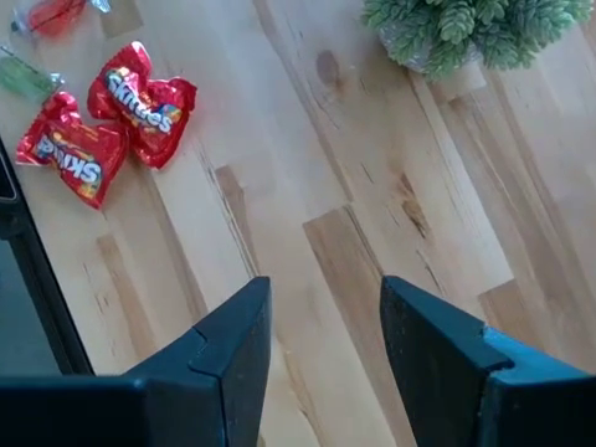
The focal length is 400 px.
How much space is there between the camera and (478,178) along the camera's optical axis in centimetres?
30.8

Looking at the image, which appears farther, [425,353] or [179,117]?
[179,117]

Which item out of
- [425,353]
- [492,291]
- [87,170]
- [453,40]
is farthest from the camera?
[492,291]

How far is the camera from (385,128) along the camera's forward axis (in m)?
0.31

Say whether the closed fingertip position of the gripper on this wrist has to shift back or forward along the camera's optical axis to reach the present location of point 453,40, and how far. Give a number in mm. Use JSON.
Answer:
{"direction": "forward", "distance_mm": 106}

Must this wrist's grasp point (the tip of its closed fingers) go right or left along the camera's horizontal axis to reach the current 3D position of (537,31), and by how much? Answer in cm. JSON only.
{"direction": "right", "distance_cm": 11.6}

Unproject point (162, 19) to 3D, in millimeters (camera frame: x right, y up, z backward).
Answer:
(-105, 158, -308)

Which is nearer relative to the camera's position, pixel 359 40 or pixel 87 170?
pixel 87 170

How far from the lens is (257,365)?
0.08 meters

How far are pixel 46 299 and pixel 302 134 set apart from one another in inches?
8.93

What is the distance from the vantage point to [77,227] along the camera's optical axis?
11.69 inches

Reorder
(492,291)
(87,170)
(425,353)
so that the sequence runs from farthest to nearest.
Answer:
(492,291) > (87,170) > (425,353)

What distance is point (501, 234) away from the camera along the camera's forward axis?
1.005 ft

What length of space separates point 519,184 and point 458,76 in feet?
0.32

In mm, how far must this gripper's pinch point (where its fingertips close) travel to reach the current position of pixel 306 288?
193

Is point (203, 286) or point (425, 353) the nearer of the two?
point (425, 353)

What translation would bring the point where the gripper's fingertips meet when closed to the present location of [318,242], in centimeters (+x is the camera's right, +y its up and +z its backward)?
(0.6, 0.4, -19.3)

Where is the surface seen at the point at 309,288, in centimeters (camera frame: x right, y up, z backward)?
(0.9, -4.9, -30.0)

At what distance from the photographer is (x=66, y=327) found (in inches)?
11.50

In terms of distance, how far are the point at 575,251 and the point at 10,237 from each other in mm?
427

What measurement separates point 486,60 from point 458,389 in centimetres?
21.7

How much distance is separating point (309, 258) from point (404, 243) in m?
0.07

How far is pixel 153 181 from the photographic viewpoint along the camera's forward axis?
30.1 centimetres

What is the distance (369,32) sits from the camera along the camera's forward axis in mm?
312

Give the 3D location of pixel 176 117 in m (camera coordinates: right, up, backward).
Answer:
(-0.088, 0.077, -0.289)

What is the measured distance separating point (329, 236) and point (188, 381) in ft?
0.83

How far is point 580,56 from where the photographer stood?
0.32m
